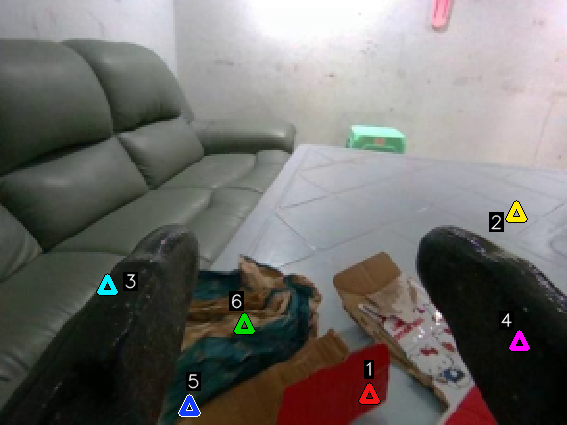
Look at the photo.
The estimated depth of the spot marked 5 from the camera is 188 millimetres.
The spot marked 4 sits 65 millimetres from the camera.
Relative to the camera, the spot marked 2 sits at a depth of 521 millimetres.
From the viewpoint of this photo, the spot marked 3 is 68 millimetres away.
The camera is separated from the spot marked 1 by 189 millimetres.
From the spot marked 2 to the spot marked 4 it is 544 millimetres.
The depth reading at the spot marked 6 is 220 millimetres.
